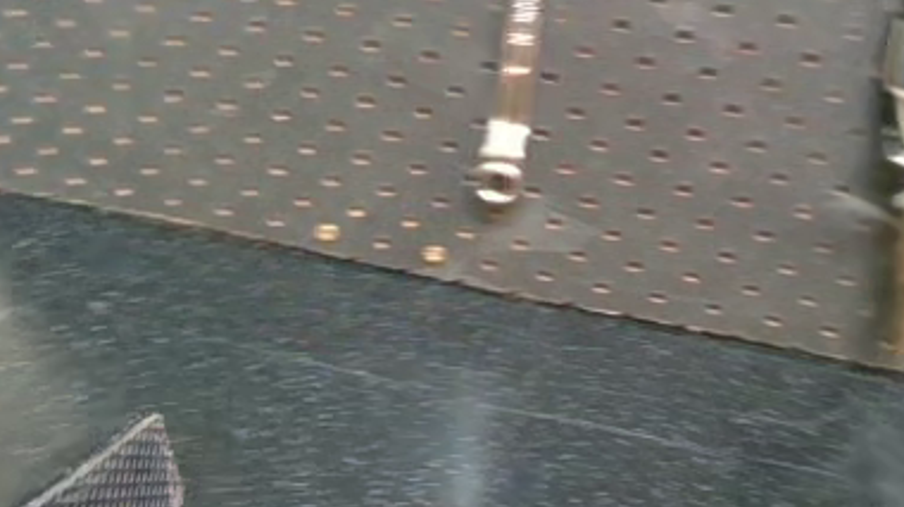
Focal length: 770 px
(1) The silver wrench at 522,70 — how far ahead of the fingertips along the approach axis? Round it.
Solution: about 0.24m
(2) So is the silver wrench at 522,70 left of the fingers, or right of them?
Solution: left
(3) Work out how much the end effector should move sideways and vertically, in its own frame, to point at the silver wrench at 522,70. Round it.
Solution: 0.02m left and 0.03m down
